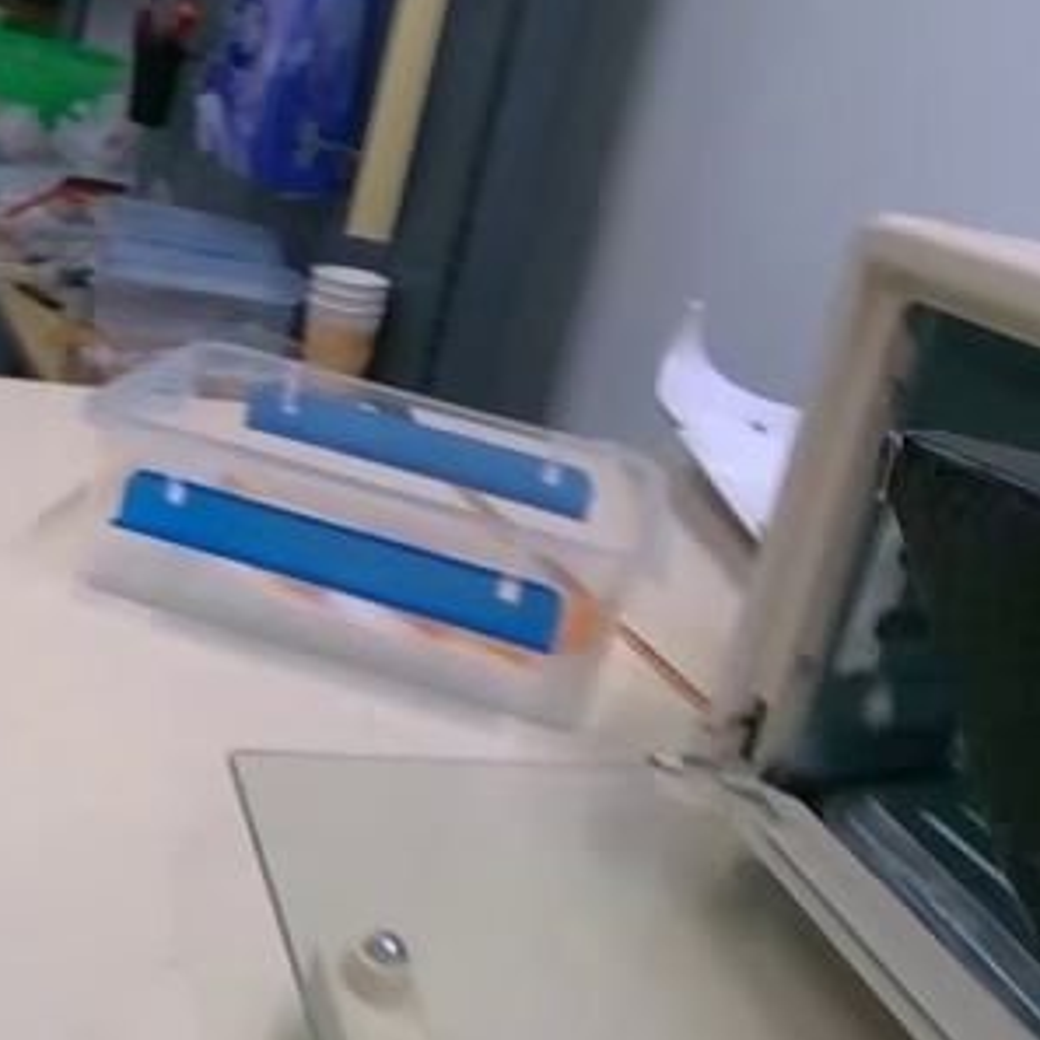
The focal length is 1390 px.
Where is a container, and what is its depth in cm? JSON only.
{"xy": [316, 512], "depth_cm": 46.8}
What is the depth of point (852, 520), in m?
0.369
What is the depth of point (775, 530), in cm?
38.1
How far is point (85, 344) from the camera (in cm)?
119.7
